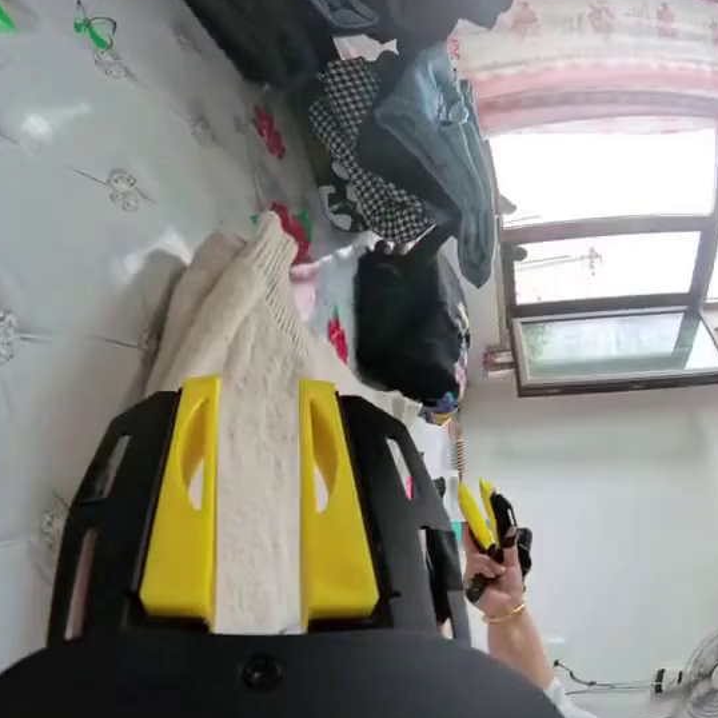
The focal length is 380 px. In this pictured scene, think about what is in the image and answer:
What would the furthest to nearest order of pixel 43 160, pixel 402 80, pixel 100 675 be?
1. pixel 402 80
2. pixel 43 160
3. pixel 100 675

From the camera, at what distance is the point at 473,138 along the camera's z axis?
466 millimetres

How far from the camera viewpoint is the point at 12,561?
0.12m

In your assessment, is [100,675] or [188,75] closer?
[100,675]

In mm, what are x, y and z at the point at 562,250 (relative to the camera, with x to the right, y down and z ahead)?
(1352, -703, 2275)

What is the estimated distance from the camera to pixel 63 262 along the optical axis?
17.9 cm

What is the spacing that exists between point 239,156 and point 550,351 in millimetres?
2702

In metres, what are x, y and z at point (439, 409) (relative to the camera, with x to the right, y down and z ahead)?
(0.169, 0.101, 0.779)

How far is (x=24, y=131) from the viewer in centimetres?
14.6

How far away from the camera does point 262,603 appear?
0.27m

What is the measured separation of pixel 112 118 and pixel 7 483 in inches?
10.71

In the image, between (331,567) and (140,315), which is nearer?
(331,567)

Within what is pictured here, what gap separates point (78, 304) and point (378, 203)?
1.650 feet

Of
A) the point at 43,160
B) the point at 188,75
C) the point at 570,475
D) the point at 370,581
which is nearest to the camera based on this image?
the point at 370,581

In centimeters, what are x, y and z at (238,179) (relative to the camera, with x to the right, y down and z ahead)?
(-12.7, -20.4, 38.1)

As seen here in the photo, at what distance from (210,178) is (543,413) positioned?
8.672 ft

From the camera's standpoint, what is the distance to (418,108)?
1.377 ft

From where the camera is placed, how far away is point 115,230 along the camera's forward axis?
0.722 feet

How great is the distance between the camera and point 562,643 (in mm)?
1589

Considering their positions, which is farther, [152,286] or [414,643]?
[152,286]

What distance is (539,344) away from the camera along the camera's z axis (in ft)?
8.56

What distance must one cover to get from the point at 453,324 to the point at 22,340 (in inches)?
29.16

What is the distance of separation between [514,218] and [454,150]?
6.580 feet
